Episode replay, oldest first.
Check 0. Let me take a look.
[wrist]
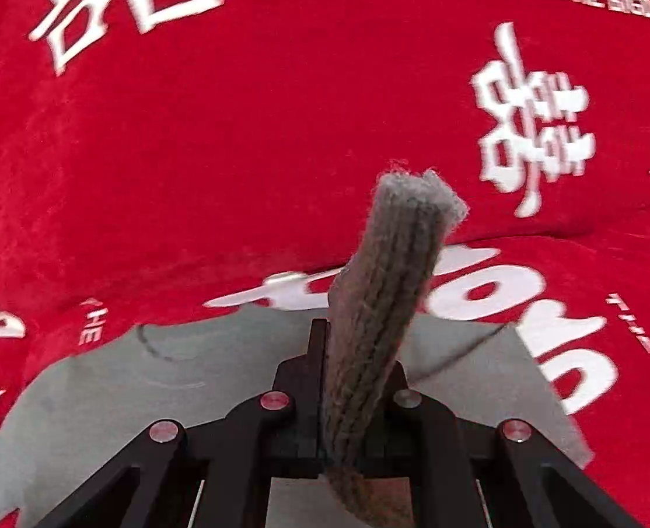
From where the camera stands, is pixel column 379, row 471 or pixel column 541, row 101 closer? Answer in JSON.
{"value": "pixel column 379, row 471"}

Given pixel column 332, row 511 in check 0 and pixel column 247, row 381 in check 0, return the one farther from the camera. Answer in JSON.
{"value": "pixel column 247, row 381 in check 0"}

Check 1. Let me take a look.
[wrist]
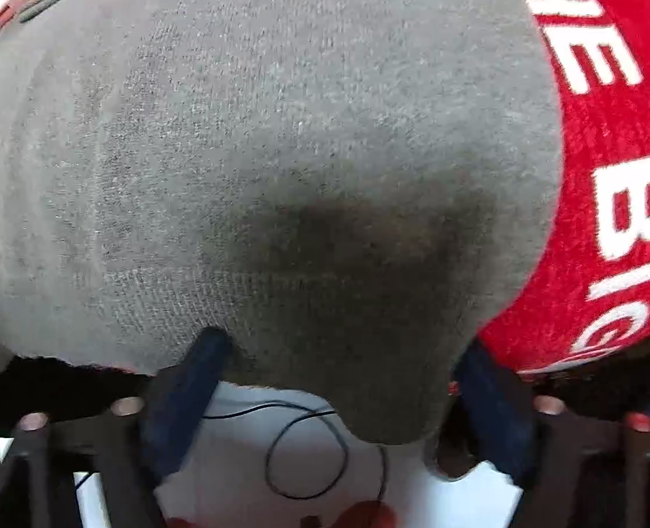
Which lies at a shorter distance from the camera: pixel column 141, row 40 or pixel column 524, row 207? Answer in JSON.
{"value": "pixel column 524, row 207"}

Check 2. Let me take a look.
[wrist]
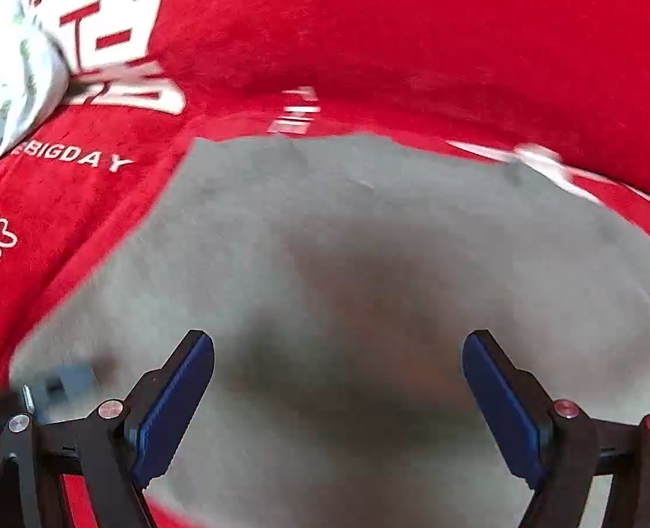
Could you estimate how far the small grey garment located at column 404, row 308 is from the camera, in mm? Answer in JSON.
{"value_mm": 199}

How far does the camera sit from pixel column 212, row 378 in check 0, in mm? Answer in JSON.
{"value_mm": 300}

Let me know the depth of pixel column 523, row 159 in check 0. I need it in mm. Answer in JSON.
{"value_mm": 324}

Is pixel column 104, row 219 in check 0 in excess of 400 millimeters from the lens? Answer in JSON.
{"value": false}

